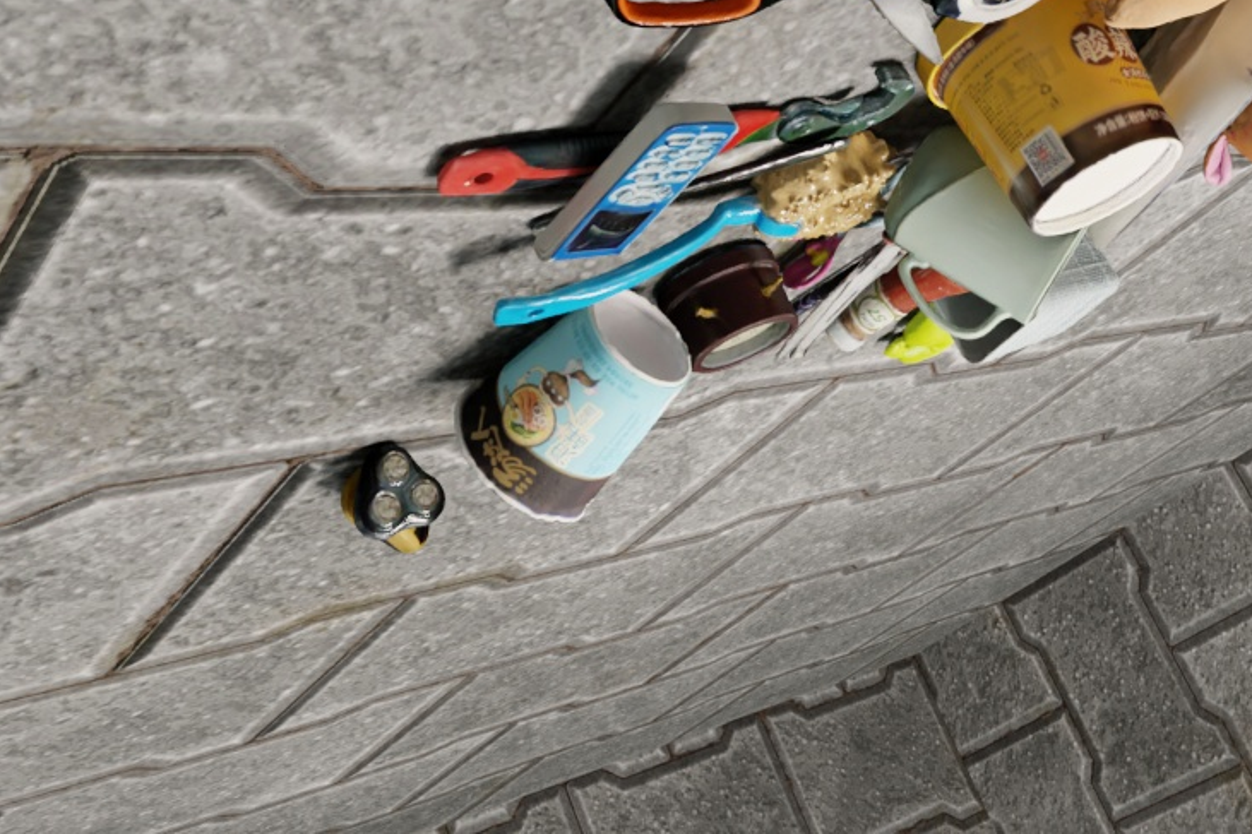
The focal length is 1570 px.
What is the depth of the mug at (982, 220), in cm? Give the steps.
Edge pixels: (906, 168), (1046, 292)
True span across the line of sight ≈ 11.0 cm
Apparent span = sqrt((1046 - 906)^2 + (292 - 168)^2) = 187 px
Distance = focal length * true span / apparent span = 1570 * 11.0 / 187 = 92.4 cm
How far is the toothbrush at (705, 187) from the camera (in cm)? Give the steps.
Edge pixels: (528, 230), (845, 143)
True span across the line of sight ≈ 17.8 cm
Apparent span = sqrt((845 - 528)^2 + (230 - 143)^2) = 329 px
Distance = focal length * true span / apparent span = 1570 * 17.8 / 329 = 84.9 cm
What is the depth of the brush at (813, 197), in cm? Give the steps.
Edge pixels: (496, 326), (892, 156)
True span across the line of sight ≈ 24.3 cm
Apparent span = sqrt((892 - 496)^2 + (326 - 156)^2) = 431 px
Distance = focal length * true span / apparent span = 1570 * 24.3 / 431 = 88.5 cm
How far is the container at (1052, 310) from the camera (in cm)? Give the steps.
Edge pixels: (951, 335), (1114, 269)
True span across the line of sight ≈ 13.2 cm
Apparent span = sqrt((1114 - 951)^2 + (335 - 269)^2) = 176 px
Distance = focal length * true span / apparent span = 1570 * 13.2 / 176 = 117.8 cm
